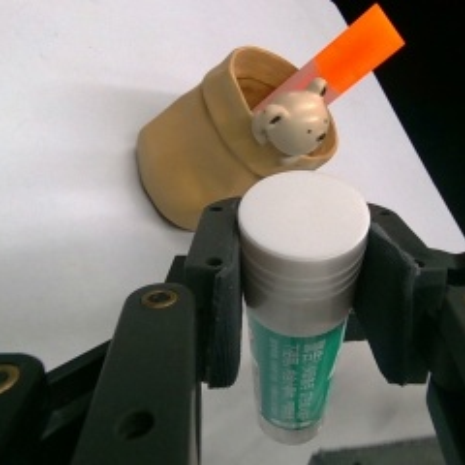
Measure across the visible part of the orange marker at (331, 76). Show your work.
Real size ≈ 2.3 cm
Edge pixels: (314, 56), (343, 89)
Size in pixels = √((343 - 314)² + (89 - 56)²) = 44 px
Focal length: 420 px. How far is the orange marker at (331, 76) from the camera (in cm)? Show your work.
Depth = focal length · real size / size in pixels = 420 · 2.3 / 44 = 22.0 cm
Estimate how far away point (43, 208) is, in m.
0.18
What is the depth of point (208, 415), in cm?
19.2
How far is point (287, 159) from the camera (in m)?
0.19
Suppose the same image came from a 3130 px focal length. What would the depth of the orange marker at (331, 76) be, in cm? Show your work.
Depth = focal length · real size / size in pixels = 3130 · 2.3 / 44 = 163.6 cm
